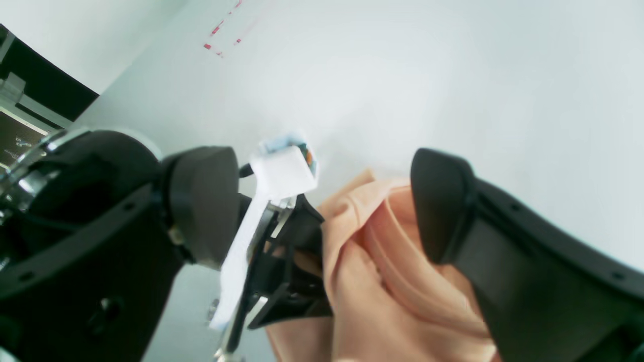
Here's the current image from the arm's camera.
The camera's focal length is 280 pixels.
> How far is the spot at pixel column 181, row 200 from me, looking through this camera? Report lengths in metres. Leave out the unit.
0.069
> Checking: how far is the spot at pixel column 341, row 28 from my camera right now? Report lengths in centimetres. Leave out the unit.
38.6
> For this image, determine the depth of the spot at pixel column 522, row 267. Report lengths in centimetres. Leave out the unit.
5.9
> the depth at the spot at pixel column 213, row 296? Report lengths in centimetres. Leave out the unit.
28.8
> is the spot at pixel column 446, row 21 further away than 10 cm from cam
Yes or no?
yes
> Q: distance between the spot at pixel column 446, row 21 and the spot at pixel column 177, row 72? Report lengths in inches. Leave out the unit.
17.0
